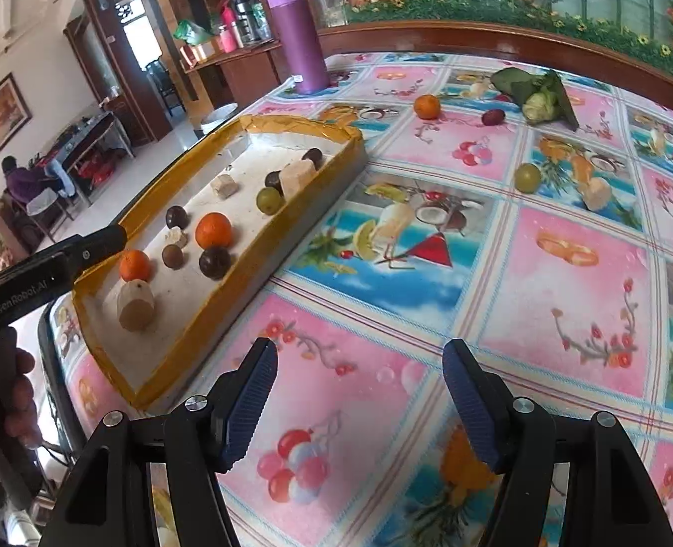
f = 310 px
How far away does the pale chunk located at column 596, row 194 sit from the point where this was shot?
172 mm.
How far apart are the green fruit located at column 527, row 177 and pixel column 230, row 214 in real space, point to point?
278 mm.
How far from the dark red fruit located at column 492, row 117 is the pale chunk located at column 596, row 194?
160 mm.
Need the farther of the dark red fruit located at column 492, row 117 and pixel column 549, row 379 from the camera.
The dark red fruit located at column 492, row 117.
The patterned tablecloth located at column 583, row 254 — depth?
170 mm.
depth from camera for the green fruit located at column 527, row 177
205 mm.
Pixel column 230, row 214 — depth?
293 mm.
